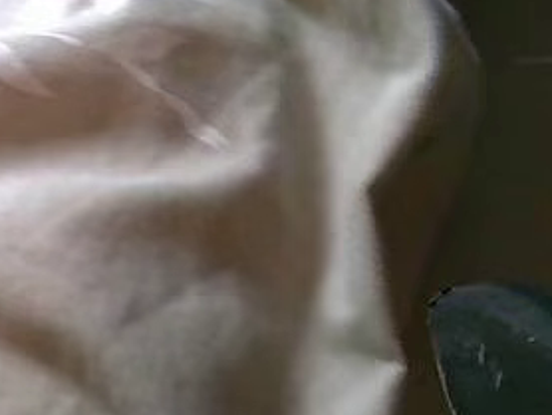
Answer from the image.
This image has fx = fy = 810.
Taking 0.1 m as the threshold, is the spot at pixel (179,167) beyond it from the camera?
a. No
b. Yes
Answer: b
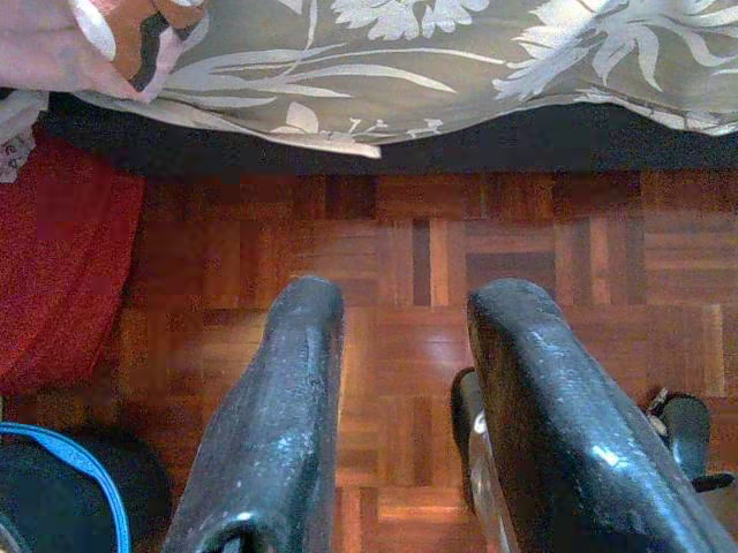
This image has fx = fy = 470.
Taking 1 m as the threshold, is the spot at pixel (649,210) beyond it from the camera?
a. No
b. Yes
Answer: a
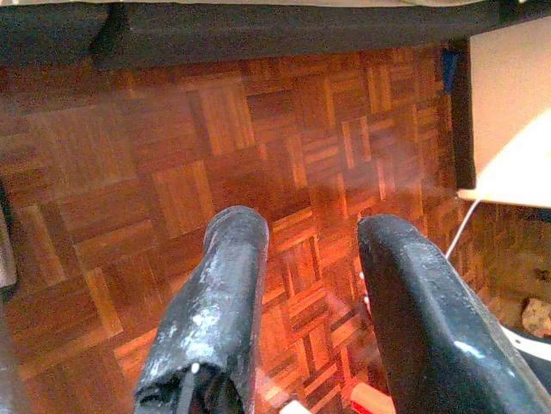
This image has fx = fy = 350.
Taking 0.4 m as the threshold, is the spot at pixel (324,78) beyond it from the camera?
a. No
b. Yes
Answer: b
